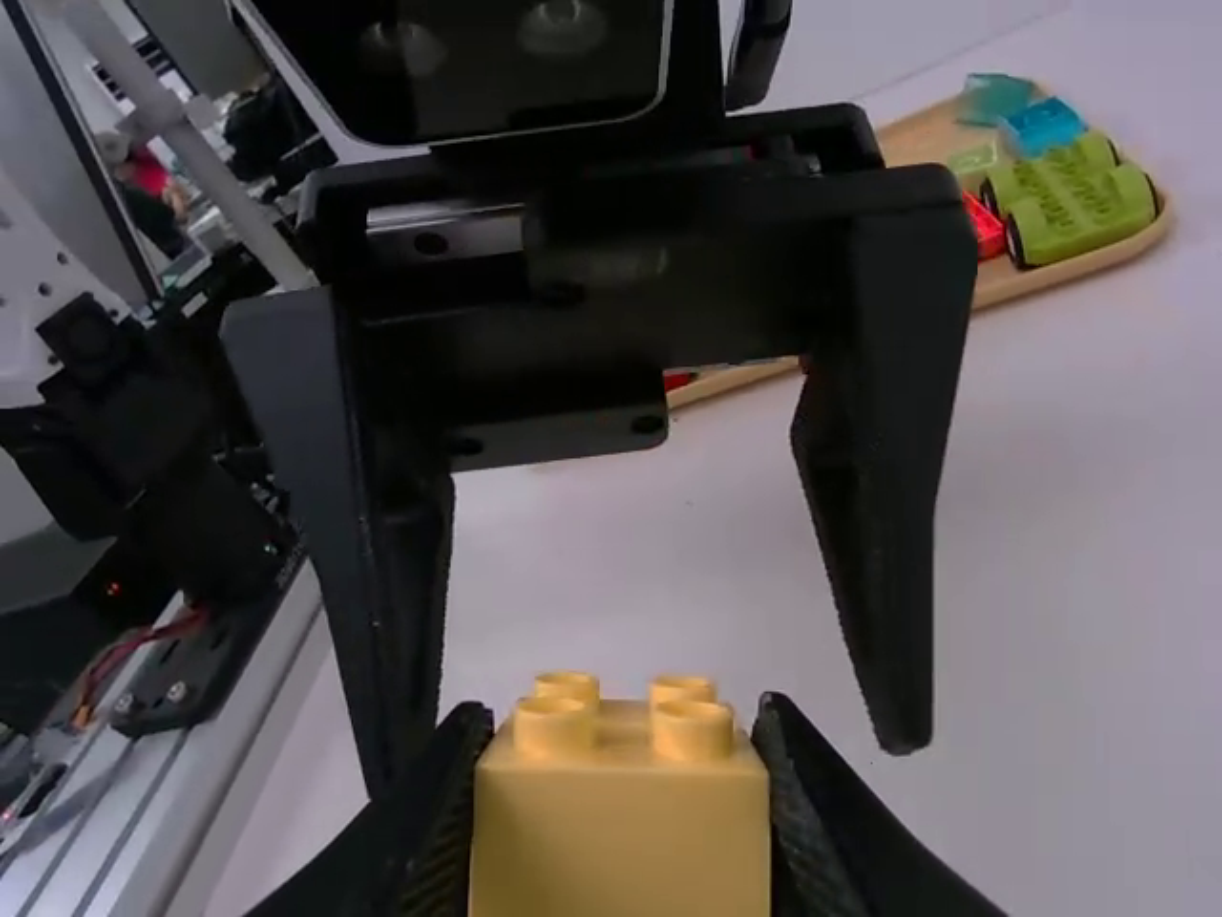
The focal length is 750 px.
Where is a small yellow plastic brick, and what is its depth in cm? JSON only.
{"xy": [617, 807], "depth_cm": 7.8}
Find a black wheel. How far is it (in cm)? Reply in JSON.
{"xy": [1012, 224], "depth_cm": 36.9}
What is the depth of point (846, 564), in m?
0.132
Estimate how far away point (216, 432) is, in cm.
40.2
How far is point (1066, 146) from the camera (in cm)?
40.2
